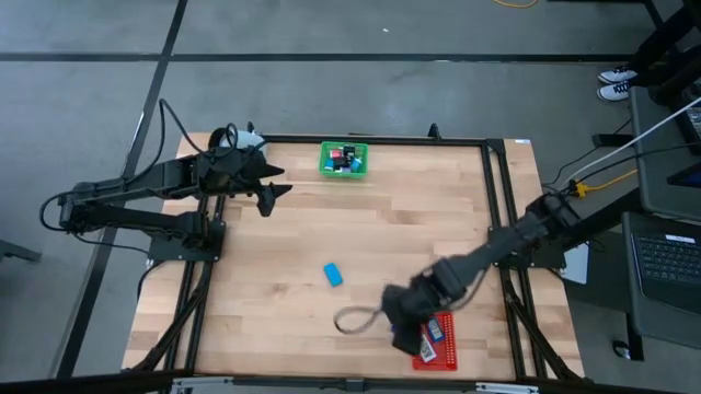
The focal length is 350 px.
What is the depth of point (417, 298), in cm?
65.9
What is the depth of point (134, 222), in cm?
81.3
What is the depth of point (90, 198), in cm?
67.7
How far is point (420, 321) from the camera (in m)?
0.755
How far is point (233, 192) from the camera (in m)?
0.757
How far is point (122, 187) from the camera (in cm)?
68.3
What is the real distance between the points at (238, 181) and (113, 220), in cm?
30.8
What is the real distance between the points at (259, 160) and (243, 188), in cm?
7.9
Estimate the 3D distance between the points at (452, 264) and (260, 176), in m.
0.489
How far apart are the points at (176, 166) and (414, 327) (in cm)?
59.3
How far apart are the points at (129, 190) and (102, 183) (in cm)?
6.3
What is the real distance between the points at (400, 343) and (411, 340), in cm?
2.5
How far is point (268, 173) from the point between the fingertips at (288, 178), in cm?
4.9
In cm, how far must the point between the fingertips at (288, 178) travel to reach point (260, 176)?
6.9
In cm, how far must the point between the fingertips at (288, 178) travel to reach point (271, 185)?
8.3
